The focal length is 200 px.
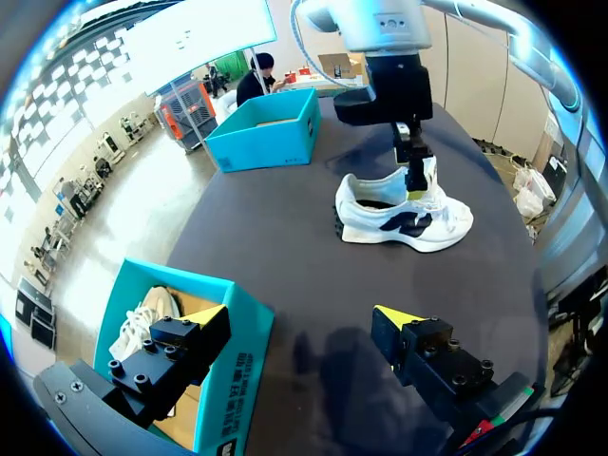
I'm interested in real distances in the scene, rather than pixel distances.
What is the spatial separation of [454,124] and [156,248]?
251.7 centimetres

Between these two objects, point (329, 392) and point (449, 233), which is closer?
point (329, 392)

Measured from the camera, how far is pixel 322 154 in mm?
571

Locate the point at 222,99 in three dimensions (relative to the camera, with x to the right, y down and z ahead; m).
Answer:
(-0.859, -1.449, 1.705)

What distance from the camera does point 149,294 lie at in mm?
310

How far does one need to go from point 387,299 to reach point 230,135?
55.3 cm

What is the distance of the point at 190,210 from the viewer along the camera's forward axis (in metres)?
1.89

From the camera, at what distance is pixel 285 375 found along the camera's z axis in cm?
25.9

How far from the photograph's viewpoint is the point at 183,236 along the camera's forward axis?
0.49 meters

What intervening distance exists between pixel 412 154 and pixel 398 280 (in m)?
0.22

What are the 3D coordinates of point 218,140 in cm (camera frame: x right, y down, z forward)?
(-24.4, -27.3, 51.0)

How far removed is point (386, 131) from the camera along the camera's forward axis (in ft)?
1.97

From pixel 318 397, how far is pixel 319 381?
0.03 m

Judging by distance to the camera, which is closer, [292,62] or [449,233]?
[449,233]

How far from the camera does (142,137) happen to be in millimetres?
4782

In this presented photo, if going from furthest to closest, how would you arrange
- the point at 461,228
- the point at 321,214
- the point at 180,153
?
1. the point at 180,153
2. the point at 321,214
3. the point at 461,228

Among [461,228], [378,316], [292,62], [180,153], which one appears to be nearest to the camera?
[378,316]

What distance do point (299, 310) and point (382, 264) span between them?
16.7 cm

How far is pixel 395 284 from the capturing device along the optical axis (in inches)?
12.30

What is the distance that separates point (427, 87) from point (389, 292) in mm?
305

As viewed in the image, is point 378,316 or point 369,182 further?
point 369,182

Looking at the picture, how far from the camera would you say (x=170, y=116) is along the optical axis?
213.7 centimetres

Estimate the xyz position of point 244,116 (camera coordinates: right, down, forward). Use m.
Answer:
(-0.235, -0.477, 0.700)
